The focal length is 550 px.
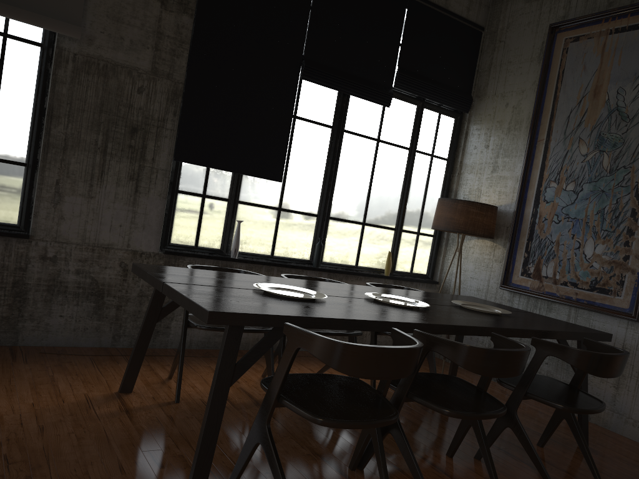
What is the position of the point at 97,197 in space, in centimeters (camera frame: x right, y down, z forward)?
(-204, -55, 509)

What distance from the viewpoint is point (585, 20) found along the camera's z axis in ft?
19.7

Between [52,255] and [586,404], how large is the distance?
4.54m

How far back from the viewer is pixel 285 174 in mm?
6169

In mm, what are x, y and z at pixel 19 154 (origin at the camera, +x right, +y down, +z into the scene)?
(-2607, -894, 4800)

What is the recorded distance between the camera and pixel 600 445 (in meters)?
4.90

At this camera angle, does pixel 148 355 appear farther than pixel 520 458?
Yes

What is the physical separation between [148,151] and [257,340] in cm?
233

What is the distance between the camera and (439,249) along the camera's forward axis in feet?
24.8

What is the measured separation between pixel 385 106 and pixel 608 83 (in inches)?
93.7

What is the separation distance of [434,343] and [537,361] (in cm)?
105

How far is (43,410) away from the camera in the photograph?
12.1ft

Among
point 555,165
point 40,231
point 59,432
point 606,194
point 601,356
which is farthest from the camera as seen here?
point 555,165

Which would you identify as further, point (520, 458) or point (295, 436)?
point (520, 458)

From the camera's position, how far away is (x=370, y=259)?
6975 millimetres

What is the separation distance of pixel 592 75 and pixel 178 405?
209 inches

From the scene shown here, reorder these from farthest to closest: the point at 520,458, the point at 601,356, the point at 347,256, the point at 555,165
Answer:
the point at 347,256 > the point at 555,165 > the point at 520,458 > the point at 601,356

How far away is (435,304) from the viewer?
4.75 metres

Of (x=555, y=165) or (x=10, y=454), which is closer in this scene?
(x=10, y=454)

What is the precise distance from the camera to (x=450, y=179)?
24.5 feet

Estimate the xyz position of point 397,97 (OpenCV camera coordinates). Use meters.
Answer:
(0.97, -1.97, 6.82)

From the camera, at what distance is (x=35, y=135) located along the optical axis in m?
4.81

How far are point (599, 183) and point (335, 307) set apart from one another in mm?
3643
